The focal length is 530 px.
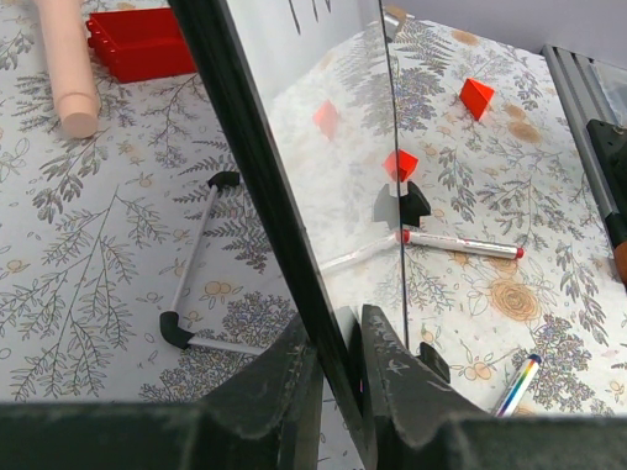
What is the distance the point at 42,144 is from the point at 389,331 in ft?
1.23

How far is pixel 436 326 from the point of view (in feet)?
1.19

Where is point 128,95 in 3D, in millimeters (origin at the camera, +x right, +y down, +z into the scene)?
(-159, -120, 472)

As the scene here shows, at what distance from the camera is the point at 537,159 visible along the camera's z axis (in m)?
0.55

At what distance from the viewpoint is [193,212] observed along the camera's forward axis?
0.39m

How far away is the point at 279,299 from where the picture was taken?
352 millimetres

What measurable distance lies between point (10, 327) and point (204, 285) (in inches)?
4.30

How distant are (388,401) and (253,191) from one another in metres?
0.04

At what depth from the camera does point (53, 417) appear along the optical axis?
1.35 inches

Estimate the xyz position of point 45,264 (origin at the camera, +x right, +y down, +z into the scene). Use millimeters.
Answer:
(-164, 18, 334)

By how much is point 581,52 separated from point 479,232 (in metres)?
0.51

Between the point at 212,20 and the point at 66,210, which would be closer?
the point at 212,20

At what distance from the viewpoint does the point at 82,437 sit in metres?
0.03

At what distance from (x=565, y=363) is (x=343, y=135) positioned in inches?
11.96

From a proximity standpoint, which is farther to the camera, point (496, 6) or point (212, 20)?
point (496, 6)

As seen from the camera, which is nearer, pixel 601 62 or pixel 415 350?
pixel 415 350

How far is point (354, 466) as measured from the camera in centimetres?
28.3

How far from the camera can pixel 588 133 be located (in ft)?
1.99

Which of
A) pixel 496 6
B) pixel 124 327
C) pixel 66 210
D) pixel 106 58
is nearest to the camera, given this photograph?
pixel 124 327

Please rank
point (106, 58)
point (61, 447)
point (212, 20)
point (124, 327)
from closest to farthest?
point (61, 447) < point (212, 20) < point (124, 327) < point (106, 58)

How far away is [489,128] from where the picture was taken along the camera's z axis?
1.868ft

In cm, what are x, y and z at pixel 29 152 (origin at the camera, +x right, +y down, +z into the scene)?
(-20.6, -6.0, 40.0)

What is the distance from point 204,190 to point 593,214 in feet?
1.20
